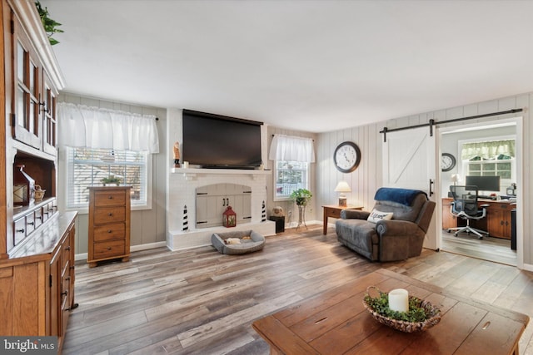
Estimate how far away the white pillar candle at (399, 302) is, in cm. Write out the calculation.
Opposite edges: (399, 288), (400, 312)
Physical size: about 12.8 cm
Size in the image = sqrt((400 - 399)^2 + (312 - 288)^2) = 24 px
Focal length: about 240 px
Depth = focal length * physical size / size in the image = 240 * 12.8 / 24 = 128.0 cm
